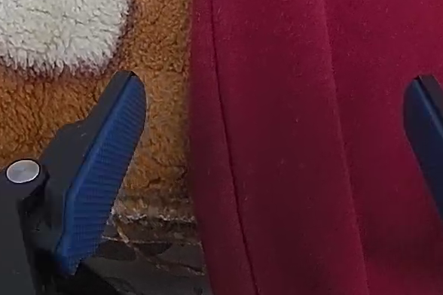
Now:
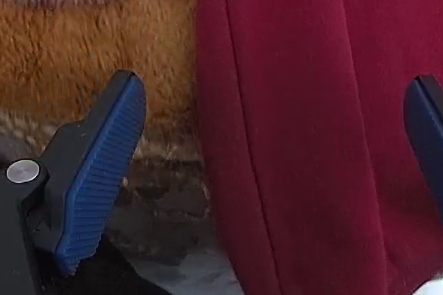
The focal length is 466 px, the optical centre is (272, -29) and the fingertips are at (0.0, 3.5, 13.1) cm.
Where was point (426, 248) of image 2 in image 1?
out of view
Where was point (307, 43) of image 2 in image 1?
[296, 110]
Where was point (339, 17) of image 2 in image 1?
[329, 82]
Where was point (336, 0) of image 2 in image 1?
[327, 65]
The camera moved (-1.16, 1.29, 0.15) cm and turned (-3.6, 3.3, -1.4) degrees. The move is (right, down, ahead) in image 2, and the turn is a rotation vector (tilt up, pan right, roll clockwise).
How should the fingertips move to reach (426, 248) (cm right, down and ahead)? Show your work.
Same point in image 1: out of view, so can't triangulate
Depth ≈ 14.2 cm
Right of the camera ≈ 5.6 cm
Down from the camera ≈ 10.2 cm
Offset = (right, down, depth) - fingertips = (5.6, 10.2, 14.2) - (0.0, 3.5, 13.1) = (5.6, 6.7, 1.1) cm
Would closing now pinch that exact spot? no
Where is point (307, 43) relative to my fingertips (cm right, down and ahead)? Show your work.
Same point in image 1: (296, 110)
Lens distortion: small
With the camera's turn undone = (296, 110) rotated by (3.6, -3.3, 1.4) degrees = (266, 79)
Parallax in x = 266 - 307 = -41 px
Pixels from centre = 266 - 272 = -6 px
Depth = (focal length × move right - pixels from centre × move ahead) / parallax = (466 × (-1.16) - (-6) × 0.15) / (-41) = (-540.56 - (-0.9)) / (-41) = -539.66 / (-41) = 13.2 cm
Right of the camera = (x - centre x) × depth / focal length = (307 - 272) × 13.2 / 466 = 1.0 cm
Down from the camera = (y - centre y) × depth / focal length = (43 - (-29)) × 13.2 / 466 = 2.0 cm
Offset = (right, down, depth) - fingertips = (1.0, 2.0, 13.2) - (0.0, 3.5, 13.1) = (1.0, -1.5, 0.1) cm
Would closing now pinch that exact spot? maybe
